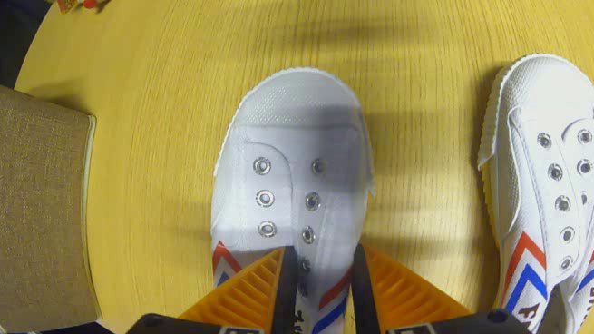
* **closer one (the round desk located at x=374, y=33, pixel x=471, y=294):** pixel x=471, y=294
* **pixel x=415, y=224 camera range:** 17.0 cm
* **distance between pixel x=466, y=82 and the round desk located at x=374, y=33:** 7.7 cm
